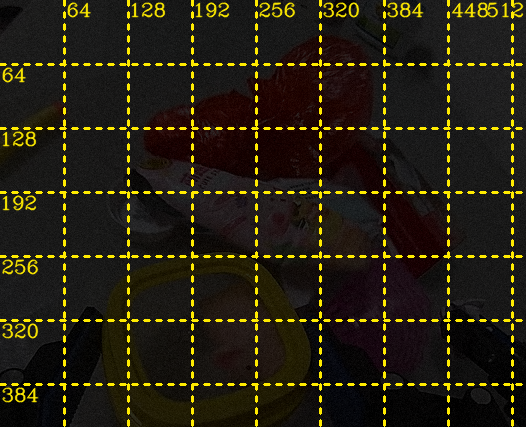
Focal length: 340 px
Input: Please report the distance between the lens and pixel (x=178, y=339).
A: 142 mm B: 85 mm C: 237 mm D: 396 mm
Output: A
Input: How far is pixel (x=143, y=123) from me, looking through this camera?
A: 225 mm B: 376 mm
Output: A
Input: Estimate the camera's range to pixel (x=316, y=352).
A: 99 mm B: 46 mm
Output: A
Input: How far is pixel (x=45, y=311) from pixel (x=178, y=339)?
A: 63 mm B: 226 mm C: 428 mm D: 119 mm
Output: A
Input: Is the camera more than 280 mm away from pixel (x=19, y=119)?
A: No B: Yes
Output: A
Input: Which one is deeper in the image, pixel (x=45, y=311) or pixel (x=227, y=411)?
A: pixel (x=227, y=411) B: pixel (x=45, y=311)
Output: B
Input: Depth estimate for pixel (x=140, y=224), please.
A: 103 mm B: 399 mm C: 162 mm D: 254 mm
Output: C
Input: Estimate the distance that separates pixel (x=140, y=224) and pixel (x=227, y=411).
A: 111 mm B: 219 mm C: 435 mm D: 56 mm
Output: A
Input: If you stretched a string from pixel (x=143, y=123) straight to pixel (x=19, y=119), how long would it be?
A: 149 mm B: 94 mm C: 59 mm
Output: B
